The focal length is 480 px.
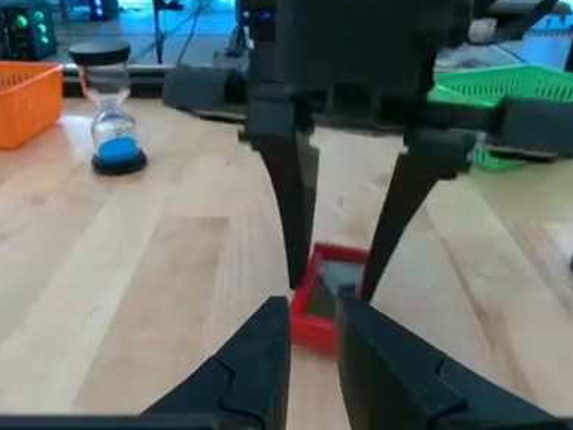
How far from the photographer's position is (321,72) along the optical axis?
16.0 centimetres

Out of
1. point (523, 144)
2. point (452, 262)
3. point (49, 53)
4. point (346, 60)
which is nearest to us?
point (346, 60)

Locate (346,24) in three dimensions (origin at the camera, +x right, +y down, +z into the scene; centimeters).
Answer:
(1.8, -5.8, 15.0)

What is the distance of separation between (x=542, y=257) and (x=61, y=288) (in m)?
0.284

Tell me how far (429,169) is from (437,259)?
4.47 inches

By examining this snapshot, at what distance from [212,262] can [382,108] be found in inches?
5.44

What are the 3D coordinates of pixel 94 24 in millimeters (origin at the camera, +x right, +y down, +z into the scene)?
(-1795, -1777, 4456)

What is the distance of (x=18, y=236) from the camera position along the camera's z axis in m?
0.307

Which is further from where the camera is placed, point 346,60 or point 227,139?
point 227,139

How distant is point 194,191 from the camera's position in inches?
14.51

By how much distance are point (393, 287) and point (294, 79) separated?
0.485 ft

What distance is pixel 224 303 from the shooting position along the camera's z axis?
0.254 m

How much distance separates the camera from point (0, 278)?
26.8 cm

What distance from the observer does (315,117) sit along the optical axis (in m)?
0.225

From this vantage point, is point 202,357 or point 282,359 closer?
point 282,359

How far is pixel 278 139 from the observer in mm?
208

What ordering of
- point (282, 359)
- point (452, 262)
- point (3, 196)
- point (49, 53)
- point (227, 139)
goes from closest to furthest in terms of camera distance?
point (282, 359), point (452, 262), point (3, 196), point (227, 139), point (49, 53)

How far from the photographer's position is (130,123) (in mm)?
398

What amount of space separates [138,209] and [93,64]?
0.383ft

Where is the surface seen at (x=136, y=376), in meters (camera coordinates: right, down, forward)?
(-0.067, 0.072, 0.209)

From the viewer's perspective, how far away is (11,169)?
0.398 metres

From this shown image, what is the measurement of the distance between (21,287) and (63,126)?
277 mm
